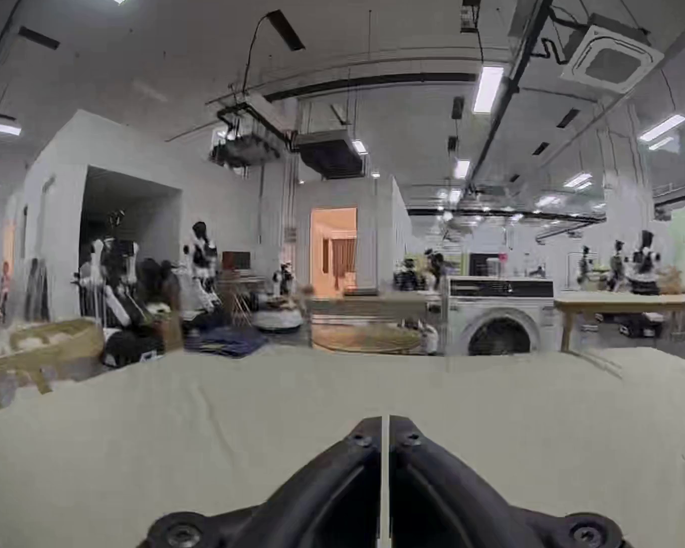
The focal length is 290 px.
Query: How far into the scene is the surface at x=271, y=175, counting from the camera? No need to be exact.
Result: Looks like 6.26 m.
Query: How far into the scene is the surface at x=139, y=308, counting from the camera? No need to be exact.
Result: Looks like 2.43 m.
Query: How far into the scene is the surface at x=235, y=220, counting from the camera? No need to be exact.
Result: Looks like 5.82 m.
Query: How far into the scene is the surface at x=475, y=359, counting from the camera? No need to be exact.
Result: Looks like 0.88 m.
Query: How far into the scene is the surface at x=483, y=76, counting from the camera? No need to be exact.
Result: Looks like 2.82 m.
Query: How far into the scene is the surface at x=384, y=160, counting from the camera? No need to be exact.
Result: Looks like 8.86 m.
